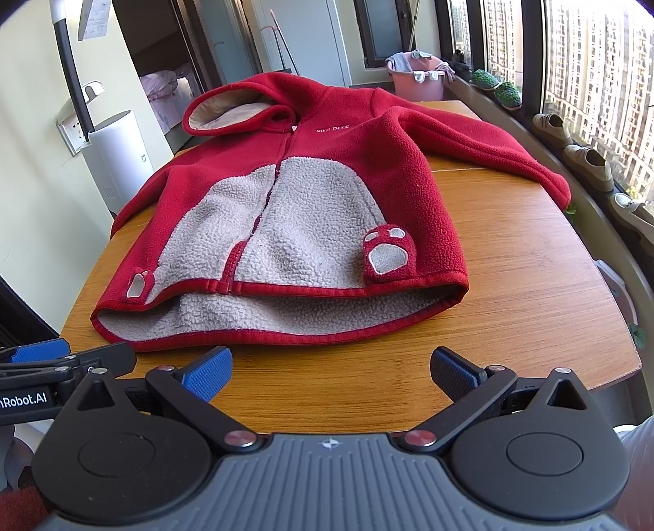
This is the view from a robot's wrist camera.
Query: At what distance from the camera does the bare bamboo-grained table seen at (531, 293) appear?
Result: The camera is 19.2cm from the bare bamboo-grained table seen at (531, 293).
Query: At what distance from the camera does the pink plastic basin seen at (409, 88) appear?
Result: The camera is 165.5cm from the pink plastic basin seen at (409, 88).
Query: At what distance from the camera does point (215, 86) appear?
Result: The camera is 142.8cm from point (215, 86).
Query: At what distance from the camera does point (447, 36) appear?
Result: The camera is 167.8cm from point (447, 36).
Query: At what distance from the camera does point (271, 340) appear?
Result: The camera is 18.5cm from point (271, 340).
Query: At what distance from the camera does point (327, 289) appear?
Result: The camera is 19.4cm from point (327, 289).
